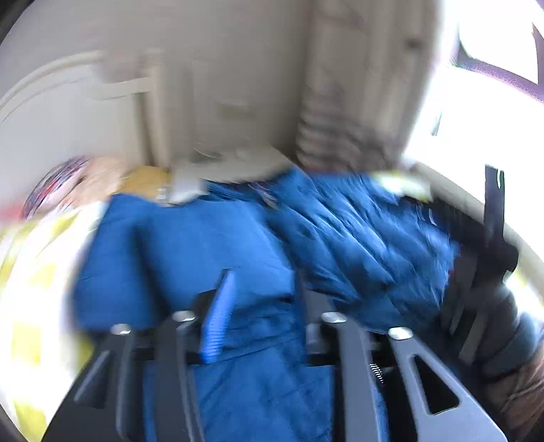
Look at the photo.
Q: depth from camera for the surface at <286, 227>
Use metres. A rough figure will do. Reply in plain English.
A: Looks like 0.29 metres.
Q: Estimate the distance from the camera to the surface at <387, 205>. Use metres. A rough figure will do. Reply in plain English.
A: 0.35 metres, roughly.
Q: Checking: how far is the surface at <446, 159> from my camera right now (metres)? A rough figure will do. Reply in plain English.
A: Approximately 0.55 metres.
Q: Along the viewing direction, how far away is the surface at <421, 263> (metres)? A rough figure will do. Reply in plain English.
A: Looks like 0.23 metres.
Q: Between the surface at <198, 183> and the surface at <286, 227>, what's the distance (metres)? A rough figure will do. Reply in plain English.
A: Approximately 0.57 metres.
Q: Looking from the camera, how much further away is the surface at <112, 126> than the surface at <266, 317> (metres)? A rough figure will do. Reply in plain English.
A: It's 0.53 metres deeper.
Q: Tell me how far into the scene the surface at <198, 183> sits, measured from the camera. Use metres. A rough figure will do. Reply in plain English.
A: Approximately 0.76 metres.
